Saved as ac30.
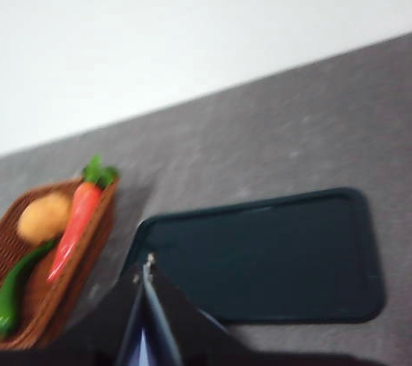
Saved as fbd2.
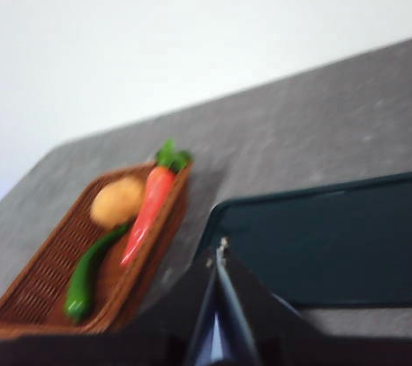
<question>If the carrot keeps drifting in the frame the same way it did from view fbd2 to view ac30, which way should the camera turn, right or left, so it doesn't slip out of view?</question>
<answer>left</answer>
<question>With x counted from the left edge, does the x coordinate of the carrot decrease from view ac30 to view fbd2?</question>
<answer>no</answer>
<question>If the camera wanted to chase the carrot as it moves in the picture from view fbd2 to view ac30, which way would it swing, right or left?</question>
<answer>left</answer>
